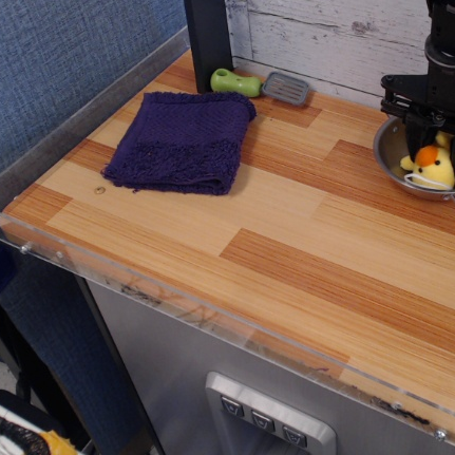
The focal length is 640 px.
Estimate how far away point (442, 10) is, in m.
0.38
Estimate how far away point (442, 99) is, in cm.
43.1
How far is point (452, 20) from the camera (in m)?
0.38
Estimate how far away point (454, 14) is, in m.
0.38
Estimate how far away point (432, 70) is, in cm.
41.7
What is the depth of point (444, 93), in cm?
42.6
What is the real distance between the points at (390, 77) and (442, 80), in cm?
5.1
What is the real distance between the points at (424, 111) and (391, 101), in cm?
2.6
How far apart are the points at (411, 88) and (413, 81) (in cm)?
0.7
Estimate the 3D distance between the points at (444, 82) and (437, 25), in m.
0.04
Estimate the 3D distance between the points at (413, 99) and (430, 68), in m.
0.04
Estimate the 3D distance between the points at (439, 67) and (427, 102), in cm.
4.4
